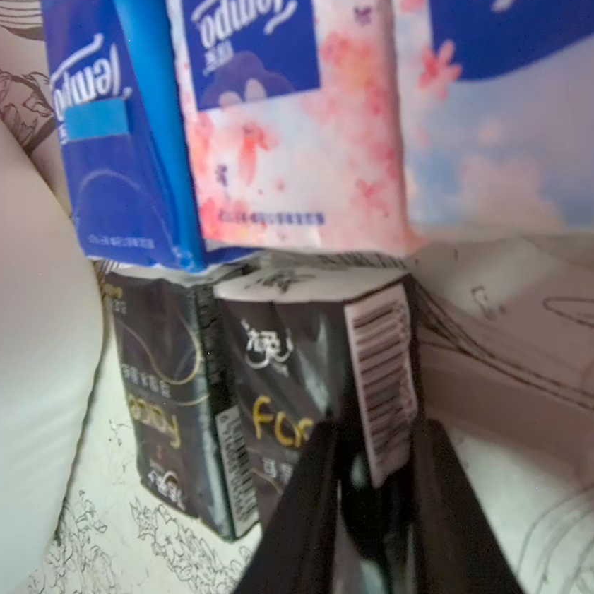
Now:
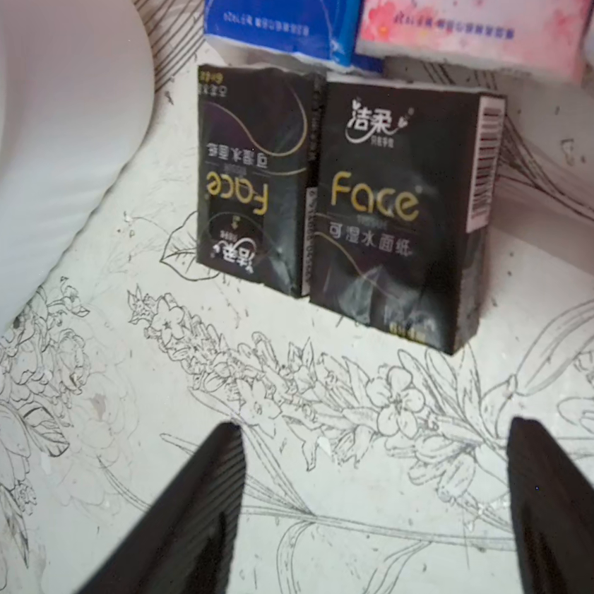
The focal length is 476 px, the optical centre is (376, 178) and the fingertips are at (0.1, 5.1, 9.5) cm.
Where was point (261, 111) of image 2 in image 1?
[157, 330]
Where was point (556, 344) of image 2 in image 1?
[548, 557]
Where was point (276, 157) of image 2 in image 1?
[176, 385]
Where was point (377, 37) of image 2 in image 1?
[213, 238]
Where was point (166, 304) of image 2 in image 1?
[162, 516]
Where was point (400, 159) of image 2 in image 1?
[299, 386]
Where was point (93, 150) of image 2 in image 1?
[47, 377]
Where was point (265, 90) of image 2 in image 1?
[158, 305]
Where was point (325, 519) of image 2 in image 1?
out of view
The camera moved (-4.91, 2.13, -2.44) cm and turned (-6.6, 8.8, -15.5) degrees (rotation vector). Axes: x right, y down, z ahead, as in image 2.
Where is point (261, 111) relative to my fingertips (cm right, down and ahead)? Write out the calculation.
Match in image 1: (157, 330)
Lens distortion: small
Corrected for the turn = (157, 330) rotated by (6.6, -8.8, 15.5) degrees = (39, 205)
Shift in x = 39 - 261 = -222 px
Pixels from centre = 39 - 376 = -337 px
Depth = (focal length · move right - pixels from centre · move ahead) / shift = (476 · (-4.91) - (-337) · (-2.44)) / (-222) = (-2337.16 - 822.28) / (-222) = -3159.44 / (-222) = 14.2 cm
Right of the camera = (x - centre x) · depth / focal length = (261 - 376) · 14.2 / 476 = -3.4 cm
Down from the camera = (y - centre y) · depth / focal length = (111 - 178) · 14.2 / 476 = -2.0 cm
From the fingertips = (right, down, depth) - fingertips = (-3.4, -2.0, 14.2) - (0.1, 5.1, 9.5) = (-3.5, -7.1, 4.7) cm
If I closed now, would that point be between the fingertips? no
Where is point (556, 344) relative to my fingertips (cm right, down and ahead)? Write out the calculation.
Match in image 1: (548, 557)
Lens distortion: small
Corrected for the turn = (548, 557) rotated by (6.6, -8.8, 15.5) degrees = (372, 486)
Shift in x = 372 - 556 = -184 px
Pixels from centre = 372 - 376 = -4 px
Depth = (focal length · move right - pixels from centre · move ahead) / shift = (476 · (-4.91) - (-4) · (-2.44)) / (-184) = (-2337.16 - 9.76) / (-184) = -2346.92 / (-184) = 12.8 cm
Right of the camera ≈ 4.9 cm
Down from the camera ≈ 4.2 cm
From the fingertips = (right, down, depth) - fingertips = (4.9, 4.2, 12.8) - (0.1, 5.1, 9.5) = (4.8, -0.9, 3.3) cm
If I closed now, would that point be between the fingertips? no
